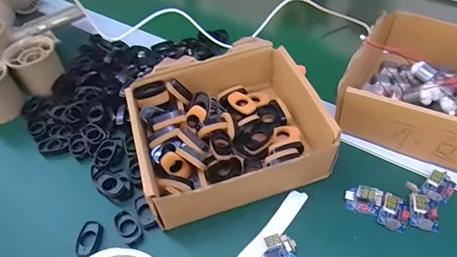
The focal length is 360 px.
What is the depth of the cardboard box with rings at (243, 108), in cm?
33.9
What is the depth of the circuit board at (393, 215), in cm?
29.7
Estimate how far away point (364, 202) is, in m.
0.299
